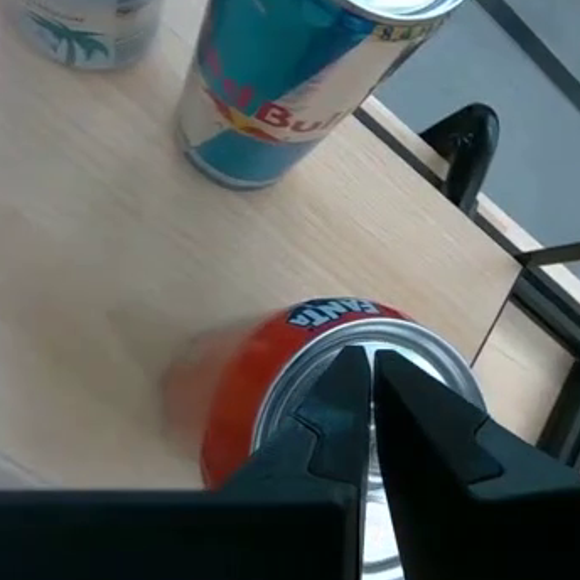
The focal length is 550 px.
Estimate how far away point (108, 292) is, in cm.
20.8
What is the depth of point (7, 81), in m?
0.201
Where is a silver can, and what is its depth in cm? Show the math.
Location: (86, 24)
Edges: (17, 26), (155, 26)
Apparent size = 155 - 17 = 138 px
True size ≈ 4.7 cm
Depth = focal length · true size / apparent size = 550 · 4.7 / 138 = 18.7 cm
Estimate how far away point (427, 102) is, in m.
1.367
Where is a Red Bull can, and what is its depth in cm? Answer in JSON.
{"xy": [304, 44], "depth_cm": 11.9}
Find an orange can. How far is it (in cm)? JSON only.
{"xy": [248, 370], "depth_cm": 12.5}
